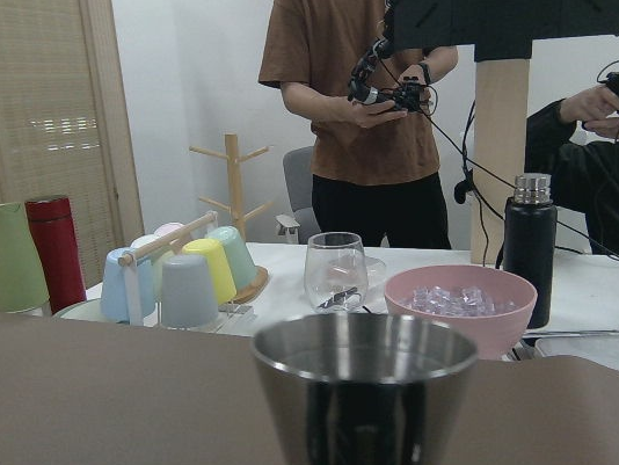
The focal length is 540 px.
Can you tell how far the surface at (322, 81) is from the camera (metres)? 1.417 m
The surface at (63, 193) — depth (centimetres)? 173.1 cm
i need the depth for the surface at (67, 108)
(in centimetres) 172.8 cm
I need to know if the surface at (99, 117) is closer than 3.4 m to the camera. yes
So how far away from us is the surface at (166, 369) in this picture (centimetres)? 53.4 cm
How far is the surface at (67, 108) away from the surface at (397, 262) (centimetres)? 121.5 cm
